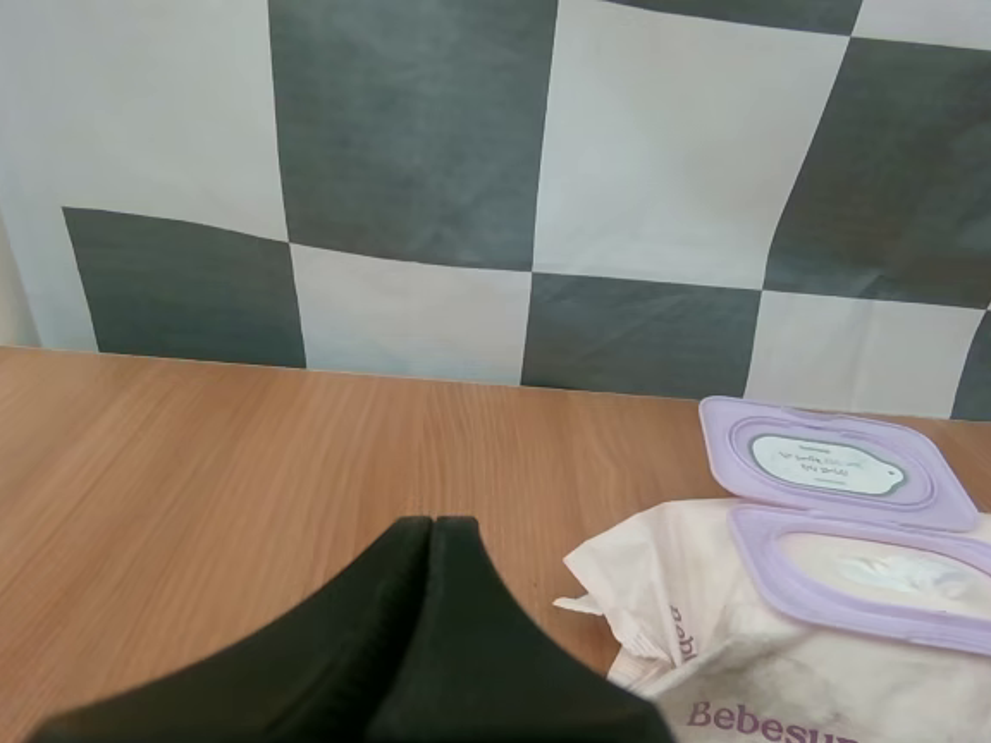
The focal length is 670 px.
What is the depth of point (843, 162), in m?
0.394
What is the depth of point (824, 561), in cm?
22.7
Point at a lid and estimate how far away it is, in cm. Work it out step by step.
Location: (824, 463)
Endpoints: (706, 443), (961, 486)
Size in pixels = sqrt((961 - 706)^2 + (486 - 443)^2) = 259 px
Physical size ≈ 11.0 cm
Distance from the camera = focal length * physical size / size in pixels = 670 * 11.0 / 259 = 28.5 cm
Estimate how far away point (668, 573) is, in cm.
24.6
